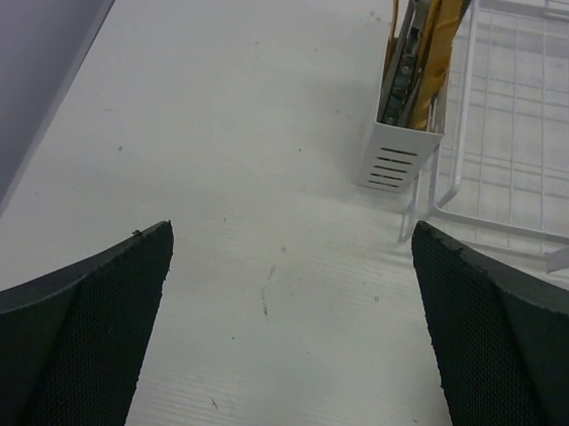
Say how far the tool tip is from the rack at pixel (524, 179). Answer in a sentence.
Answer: Distance is 0.325 meters.
